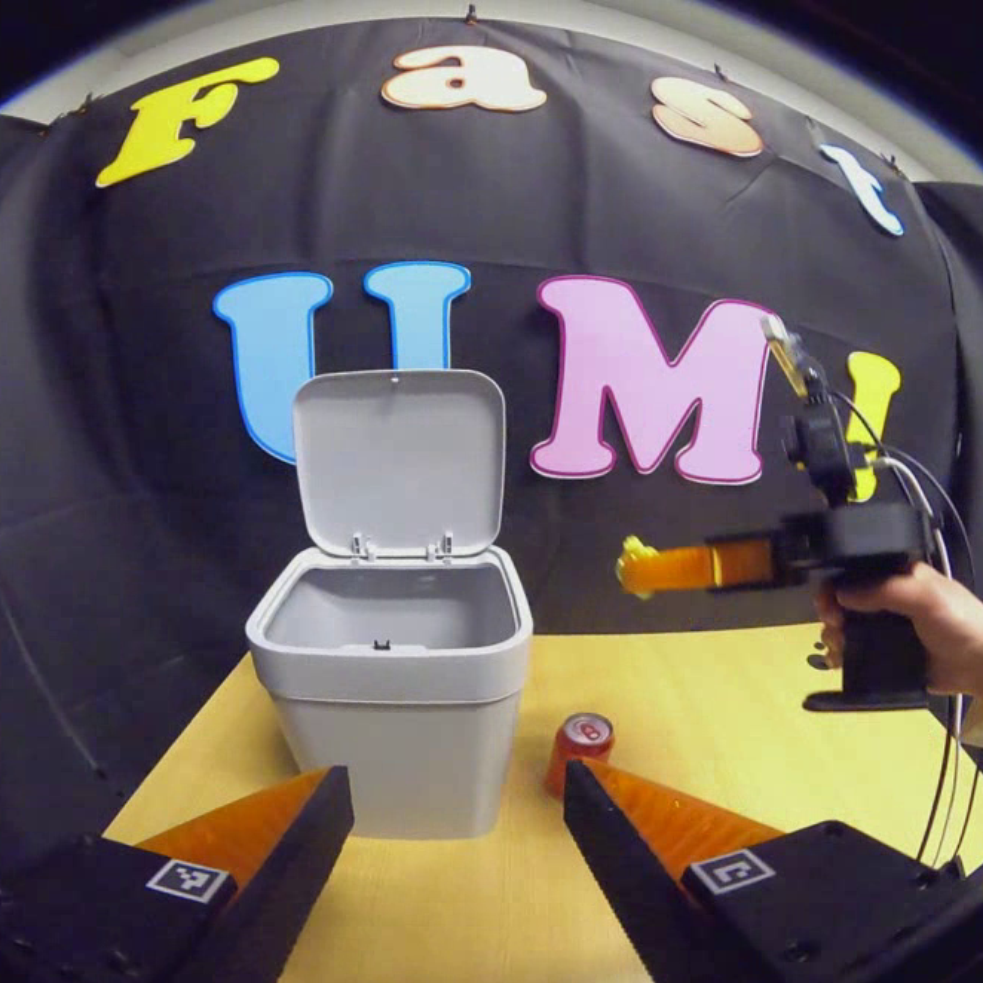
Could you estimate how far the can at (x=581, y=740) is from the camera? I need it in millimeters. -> Somewhere near 430 millimeters.
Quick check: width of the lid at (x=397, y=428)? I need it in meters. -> Around 0.195 meters across.
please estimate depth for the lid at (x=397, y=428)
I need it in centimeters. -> Approximately 41.2 centimeters.
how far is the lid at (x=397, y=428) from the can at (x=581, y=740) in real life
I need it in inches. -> It's about 15.2 inches.
